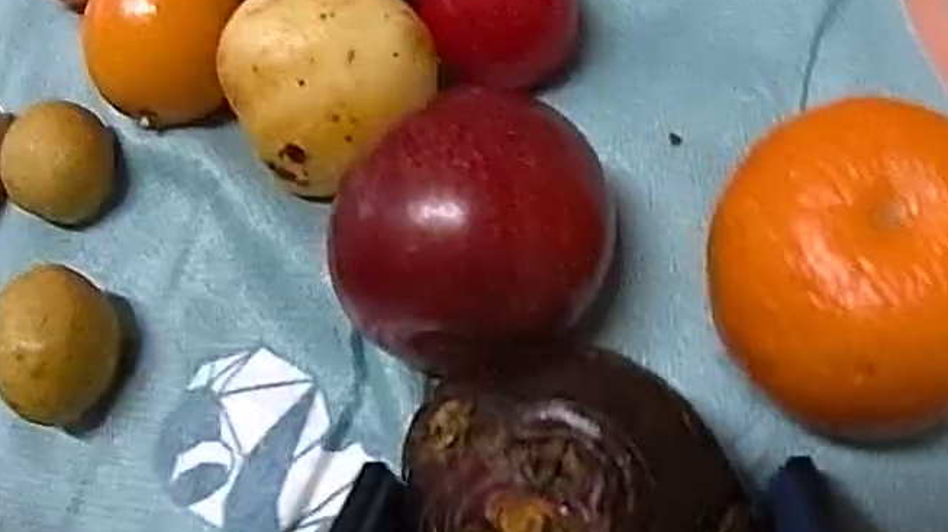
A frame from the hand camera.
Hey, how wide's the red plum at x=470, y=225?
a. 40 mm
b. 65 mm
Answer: a.
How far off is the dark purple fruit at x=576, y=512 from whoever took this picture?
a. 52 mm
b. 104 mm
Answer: b.
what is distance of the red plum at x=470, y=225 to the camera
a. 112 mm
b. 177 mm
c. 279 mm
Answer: a.
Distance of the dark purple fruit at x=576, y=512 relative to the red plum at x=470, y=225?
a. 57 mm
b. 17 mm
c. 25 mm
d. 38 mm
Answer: d.
